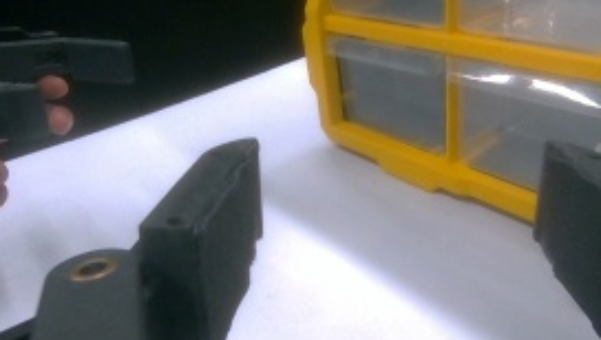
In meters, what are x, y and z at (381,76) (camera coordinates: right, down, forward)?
(0.063, -0.073, 0.368)

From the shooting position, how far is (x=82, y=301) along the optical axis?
2.49 inches

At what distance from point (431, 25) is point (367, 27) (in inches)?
2.18

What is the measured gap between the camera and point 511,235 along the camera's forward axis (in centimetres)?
29.9

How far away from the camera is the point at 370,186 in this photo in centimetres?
37.2

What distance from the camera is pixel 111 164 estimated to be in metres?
0.470

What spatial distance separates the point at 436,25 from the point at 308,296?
187 mm

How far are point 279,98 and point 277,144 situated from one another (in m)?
0.116

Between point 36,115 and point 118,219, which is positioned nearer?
point 36,115

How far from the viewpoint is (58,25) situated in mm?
498

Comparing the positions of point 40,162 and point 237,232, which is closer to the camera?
point 237,232

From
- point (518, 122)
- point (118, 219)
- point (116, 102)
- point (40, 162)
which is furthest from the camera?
point (116, 102)

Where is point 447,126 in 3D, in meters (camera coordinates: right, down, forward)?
(0.102, -0.030, 0.325)

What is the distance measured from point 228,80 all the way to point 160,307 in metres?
0.572

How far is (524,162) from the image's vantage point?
292 mm

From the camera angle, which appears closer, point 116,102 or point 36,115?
point 36,115

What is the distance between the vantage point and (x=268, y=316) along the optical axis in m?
0.276

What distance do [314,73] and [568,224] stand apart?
0.337m

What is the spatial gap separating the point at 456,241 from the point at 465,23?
0.454 feet

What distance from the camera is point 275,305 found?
11.14 inches

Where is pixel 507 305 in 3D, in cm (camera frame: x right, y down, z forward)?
(11.2, 7.4, 25.3)

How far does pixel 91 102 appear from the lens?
539 mm

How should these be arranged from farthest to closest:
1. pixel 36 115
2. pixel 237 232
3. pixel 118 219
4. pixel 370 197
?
pixel 118 219 > pixel 370 197 > pixel 36 115 > pixel 237 232
